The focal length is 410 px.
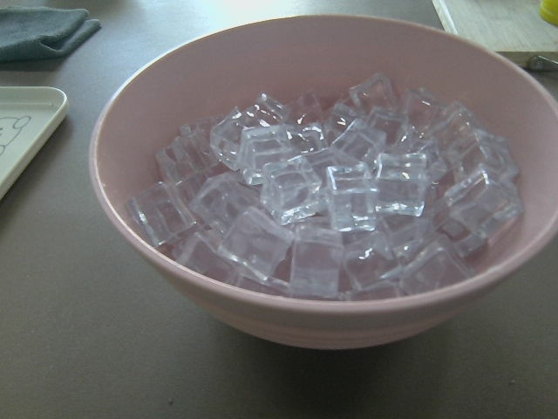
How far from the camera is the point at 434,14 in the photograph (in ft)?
1.46

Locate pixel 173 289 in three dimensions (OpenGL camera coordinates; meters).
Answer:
(-0.063, -0.046, -0.243)

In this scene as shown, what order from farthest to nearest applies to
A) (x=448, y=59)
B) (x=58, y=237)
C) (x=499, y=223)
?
(x=58, y=237), (x=448, y=59), (x=499, y=223)

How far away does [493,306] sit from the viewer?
0.23 metres

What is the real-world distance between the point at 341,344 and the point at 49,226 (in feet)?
0.76

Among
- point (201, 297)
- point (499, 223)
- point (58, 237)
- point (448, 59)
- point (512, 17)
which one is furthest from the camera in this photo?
point (512, 17)

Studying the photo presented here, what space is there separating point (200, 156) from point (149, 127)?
0.101ft

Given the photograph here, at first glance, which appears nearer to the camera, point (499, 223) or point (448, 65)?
point (499, 223)

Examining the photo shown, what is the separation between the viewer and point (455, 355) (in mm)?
209

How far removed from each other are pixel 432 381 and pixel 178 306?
0.466ft

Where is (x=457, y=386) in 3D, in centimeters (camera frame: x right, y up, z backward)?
(8.8, -8.6, -19.9)

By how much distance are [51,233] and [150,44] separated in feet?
0.90

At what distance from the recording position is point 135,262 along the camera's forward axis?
10.14 inches

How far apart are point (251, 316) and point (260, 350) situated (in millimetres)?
95

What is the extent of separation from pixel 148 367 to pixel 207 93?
16.0 cm

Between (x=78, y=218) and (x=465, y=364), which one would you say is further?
(x=78, y=218)

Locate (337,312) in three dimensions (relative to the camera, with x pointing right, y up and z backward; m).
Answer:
(0.016, -0.028, -0.113)

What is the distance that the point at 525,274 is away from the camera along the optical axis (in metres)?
0.24

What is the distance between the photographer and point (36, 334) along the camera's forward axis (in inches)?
9.01

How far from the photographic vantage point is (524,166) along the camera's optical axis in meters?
0.18

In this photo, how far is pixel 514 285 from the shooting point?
0.23 m

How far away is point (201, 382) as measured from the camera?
0.21 meters

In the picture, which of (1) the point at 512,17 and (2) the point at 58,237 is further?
(1) the point at 512,17
